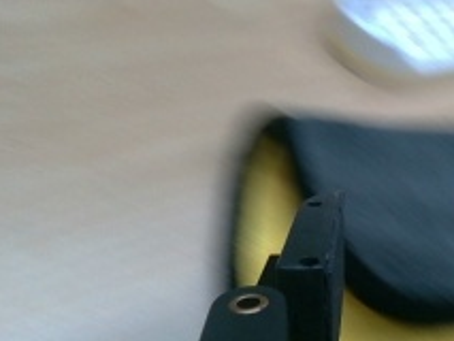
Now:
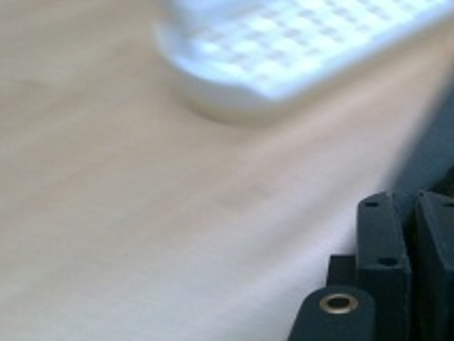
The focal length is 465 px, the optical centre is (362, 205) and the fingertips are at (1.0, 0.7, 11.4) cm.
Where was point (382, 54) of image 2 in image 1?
out of view
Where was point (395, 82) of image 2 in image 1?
out of view
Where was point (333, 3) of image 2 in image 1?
out of view
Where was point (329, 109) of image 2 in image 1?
[452, 97]
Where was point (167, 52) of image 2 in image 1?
[340, 3]
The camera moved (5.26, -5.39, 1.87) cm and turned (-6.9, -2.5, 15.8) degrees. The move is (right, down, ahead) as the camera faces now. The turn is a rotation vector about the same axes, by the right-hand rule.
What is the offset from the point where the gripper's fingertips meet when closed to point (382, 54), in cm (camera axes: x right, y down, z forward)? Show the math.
Same point in image 1: out of view, so can't triangulate
Depth by eye ~ 24.0 cm
Right of the camera = (x - centre x) * depth / focal length = (382 - 362) * 24.0 / 465 = 1.0 cm
Down from the camera = (y - centre y) * depth / focal length = (54 - 205) * 24.0 / 465 = -7.8 cm
From the fingertips = (right, down, depth) - fingertips = (1.0, -7.8, 24.0) - (1.0, 0.7, 11.4) = (0.0, -8.5, 12.6) cm
If I closed now, would that point be between the fingertips? no
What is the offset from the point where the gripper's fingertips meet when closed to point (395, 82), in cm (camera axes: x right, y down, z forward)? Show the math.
Same point in image 1: out of view, so can't triangulate
Depth by eye ~ 23.1 cm
Right of the camera = (x - centre x) * depth / focal length = (395 - 362) * 23.1 / 465 = 1.6 cm
Down from the camera = (y - centre y) * depth / focal length = (82 - 205) * 23.1 / 465 = -6.1 cm
From the fingertips = (right, down, depth) - fingertips = (1.6, -6.1, 23.1) - (1.0, 0.7, 11.4) = (0.6, -6.8, 11.7) cm
If I closed now, would that point be between the fingertips? no
